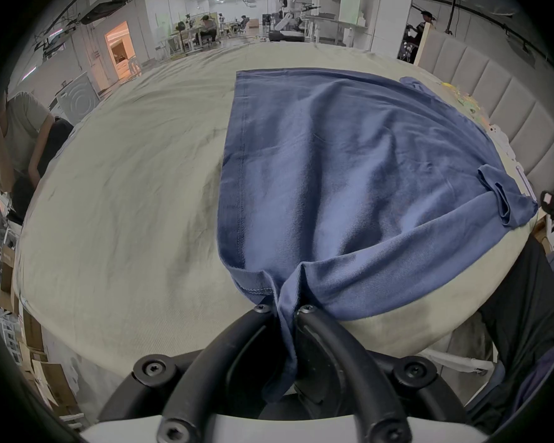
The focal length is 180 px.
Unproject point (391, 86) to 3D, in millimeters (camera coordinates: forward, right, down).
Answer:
(247, 234, -280)

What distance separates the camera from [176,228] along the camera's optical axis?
5.48 inches

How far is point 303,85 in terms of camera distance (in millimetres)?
240

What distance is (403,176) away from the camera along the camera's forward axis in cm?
15.7

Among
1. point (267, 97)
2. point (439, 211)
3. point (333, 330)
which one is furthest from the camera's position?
point (267, 97)

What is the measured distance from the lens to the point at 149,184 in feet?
0.52

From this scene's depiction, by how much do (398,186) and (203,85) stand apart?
0.38 metres

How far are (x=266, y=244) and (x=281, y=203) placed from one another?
0.04m

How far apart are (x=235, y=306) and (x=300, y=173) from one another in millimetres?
120

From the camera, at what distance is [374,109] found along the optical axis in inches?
8.14

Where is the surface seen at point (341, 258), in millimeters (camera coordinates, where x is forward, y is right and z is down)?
(111, 42, 25)

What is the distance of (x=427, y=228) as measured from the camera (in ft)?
0.37

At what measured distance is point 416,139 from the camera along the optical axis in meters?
0.18

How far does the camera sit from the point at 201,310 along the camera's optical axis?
0.377 feet

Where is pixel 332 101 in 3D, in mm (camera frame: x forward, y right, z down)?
(214, 80, -176)

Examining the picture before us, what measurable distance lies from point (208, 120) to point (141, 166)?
105 millimetres

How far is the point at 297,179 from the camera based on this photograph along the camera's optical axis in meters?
0.15

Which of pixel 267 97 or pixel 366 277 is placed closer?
pixel 366 277

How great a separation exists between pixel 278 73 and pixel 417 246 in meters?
0.36

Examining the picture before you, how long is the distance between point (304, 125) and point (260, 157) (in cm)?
6.8

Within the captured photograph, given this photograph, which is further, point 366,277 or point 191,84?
point 191,84

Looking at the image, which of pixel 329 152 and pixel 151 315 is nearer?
pixel 151 315

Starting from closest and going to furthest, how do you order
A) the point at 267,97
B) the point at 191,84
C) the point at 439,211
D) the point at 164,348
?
the point at 164,348 → the point at 439,211 → the point at 267,97 → the point at 191,84
